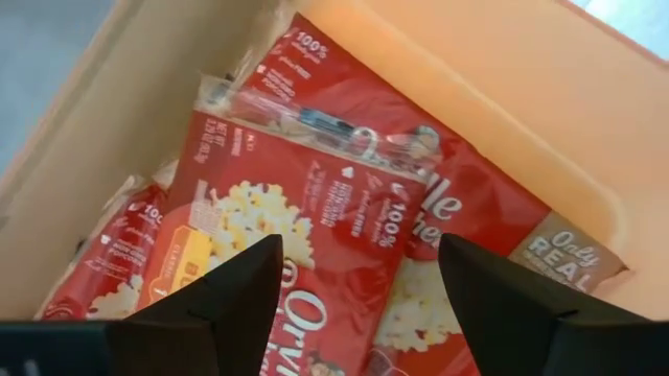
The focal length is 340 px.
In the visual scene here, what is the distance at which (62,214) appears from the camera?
0.141m

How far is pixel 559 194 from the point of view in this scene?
0.413ft

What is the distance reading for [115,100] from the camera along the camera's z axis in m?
0.128

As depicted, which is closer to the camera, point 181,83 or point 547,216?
point 547,216

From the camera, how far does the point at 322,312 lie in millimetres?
125

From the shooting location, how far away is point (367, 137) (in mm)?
125

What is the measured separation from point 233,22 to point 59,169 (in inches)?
3.57

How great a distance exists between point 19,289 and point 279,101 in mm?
142

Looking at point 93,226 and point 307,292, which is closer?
point 307,292

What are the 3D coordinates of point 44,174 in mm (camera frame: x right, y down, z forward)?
(-110, -6, 126)

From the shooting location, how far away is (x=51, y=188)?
5.15 inches

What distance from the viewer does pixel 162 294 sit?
14.4cm

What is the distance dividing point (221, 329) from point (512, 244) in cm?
9.7

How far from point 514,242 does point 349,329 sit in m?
0.065

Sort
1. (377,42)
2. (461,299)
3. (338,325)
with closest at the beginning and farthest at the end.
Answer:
(461,299) < (338,325) < (377,42)

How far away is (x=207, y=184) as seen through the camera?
0.460 ft

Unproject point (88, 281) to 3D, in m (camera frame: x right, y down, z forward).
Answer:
(-0.114, 0.041, 0.154)
